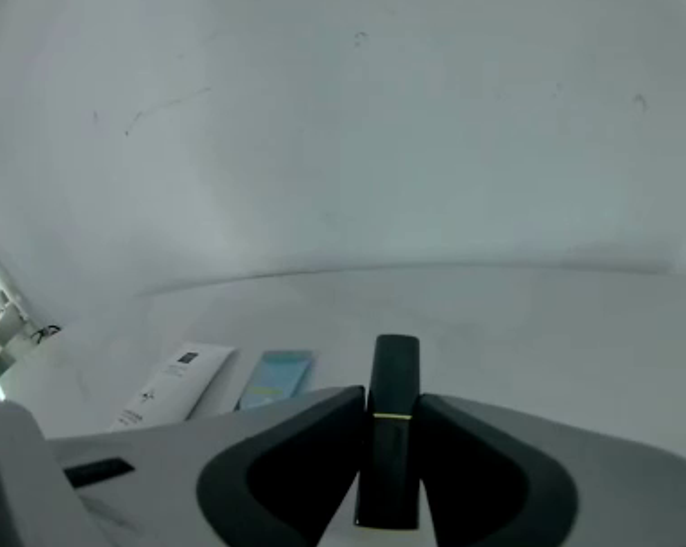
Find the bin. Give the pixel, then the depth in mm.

I don't see any bin in this image.

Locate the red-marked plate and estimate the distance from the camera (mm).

I can't tell, because I don't see any red-marked plate.

Which one is more in the foreground, pixel (274, 177) or pixel (562, 355)?

Pixel (562, 355).

Give the depth of the lipstick relative to the camera. In mm, please.

100mm.

